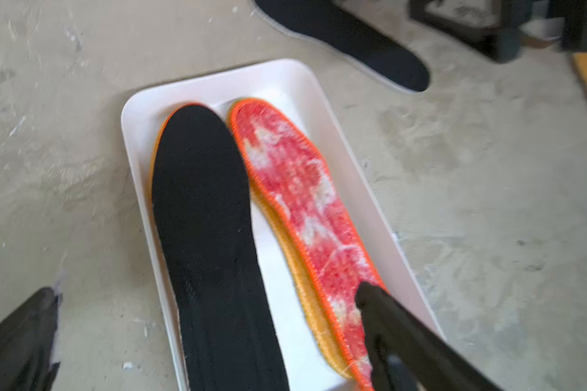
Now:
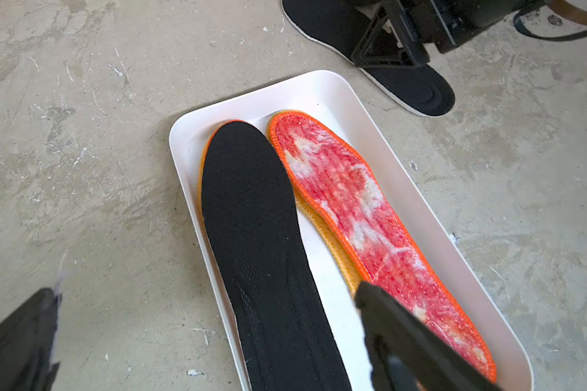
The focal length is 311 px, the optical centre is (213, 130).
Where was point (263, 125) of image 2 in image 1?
[223, 111]
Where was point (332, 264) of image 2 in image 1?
[281, 258]
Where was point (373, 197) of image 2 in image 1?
[326, 193]
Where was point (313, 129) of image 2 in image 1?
[275, 120]
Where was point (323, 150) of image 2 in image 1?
[282, 142]
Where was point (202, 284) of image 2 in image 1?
[146, 274]
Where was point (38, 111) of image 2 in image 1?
out of view
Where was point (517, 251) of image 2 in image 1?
[449, 252]
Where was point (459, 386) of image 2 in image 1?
on the gripper
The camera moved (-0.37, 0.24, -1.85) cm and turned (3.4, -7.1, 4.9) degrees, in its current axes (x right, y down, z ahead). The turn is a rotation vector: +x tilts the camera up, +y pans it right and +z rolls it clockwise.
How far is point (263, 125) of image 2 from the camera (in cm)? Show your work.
Match in image 1: (223, 111)
Lens distortion: small
Without the rotation = (223, 111) rotated by (-3.4, 7.1, -4.9) degrees = (261, 127)
Disparity in x = 261 - 263 = -2 px, too small to triangulate
Depth by eye ~ 33.5 cm
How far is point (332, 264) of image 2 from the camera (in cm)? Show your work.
Match in image 1: (281, 258)
Lens distortion: small, but non-square pixels can throw off triangulation
Depth by eye ~ 26.8 cm
